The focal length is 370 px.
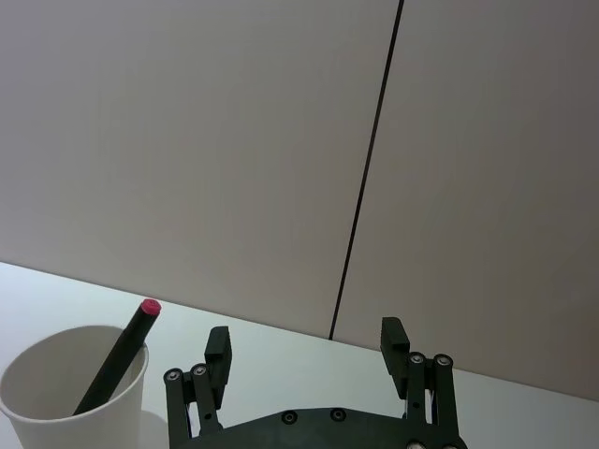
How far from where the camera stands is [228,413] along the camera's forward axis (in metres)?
0.354

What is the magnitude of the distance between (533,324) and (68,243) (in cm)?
56.4

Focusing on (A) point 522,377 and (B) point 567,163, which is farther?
(A) point 522,377

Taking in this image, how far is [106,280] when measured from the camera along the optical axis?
485 mm

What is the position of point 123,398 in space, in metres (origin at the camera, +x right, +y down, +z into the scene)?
(-0.110, 0.109, 0.229)

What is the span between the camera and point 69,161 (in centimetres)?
42.7

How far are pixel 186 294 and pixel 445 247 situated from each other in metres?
0.315

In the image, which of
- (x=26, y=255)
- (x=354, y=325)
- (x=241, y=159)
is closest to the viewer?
(x=241, y=159)

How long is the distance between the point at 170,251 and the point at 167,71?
0.205 meters

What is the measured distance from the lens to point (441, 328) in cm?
42.3

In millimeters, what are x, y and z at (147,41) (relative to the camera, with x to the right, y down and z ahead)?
(-148, -181, 360)

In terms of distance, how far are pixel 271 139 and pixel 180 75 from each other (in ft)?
0.366

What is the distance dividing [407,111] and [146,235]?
327 mm

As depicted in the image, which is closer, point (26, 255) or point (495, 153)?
point (495, 153)

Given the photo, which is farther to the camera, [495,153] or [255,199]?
[255,199]

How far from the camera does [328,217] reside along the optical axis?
0.397m

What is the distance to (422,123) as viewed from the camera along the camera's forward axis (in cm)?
34.3

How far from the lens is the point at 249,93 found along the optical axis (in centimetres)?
36.2

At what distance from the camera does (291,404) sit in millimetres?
370

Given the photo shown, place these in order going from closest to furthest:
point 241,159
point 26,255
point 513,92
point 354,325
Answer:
point 513,92, point 241,159, point 354,325, point 26,255

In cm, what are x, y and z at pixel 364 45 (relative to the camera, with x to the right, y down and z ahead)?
(6.0, -16.1, 32.8)

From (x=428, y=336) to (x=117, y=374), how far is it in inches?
12.96

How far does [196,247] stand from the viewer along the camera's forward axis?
441 millimetres
